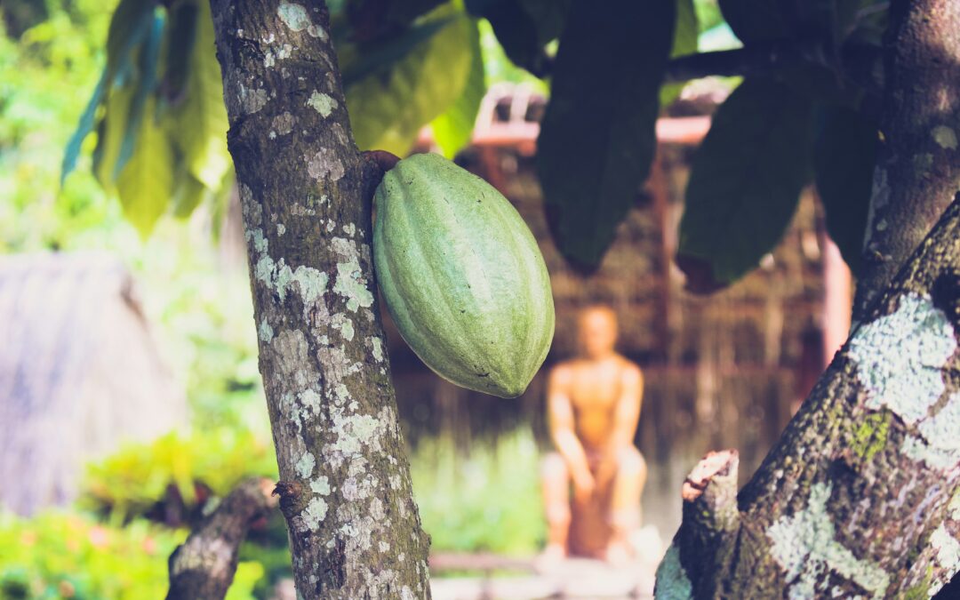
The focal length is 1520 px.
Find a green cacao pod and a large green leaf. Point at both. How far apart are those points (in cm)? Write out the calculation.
Green cacao pod: pixel (462, 276), depth ≈ 94.7 cm
Large green leaf: pixel (744, 181), depth ≈ 111.5 cm
Gap across the image ≈ 21.7 cm
Depth gap = 111.5 − 94.7 = 16.8 cm
Distance = √(gap across the image² + depth gap²) = √(21.7² + 16.8²) = 27.4 cm
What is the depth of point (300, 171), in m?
0.941
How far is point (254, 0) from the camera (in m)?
0.953
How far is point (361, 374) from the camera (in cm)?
93.2
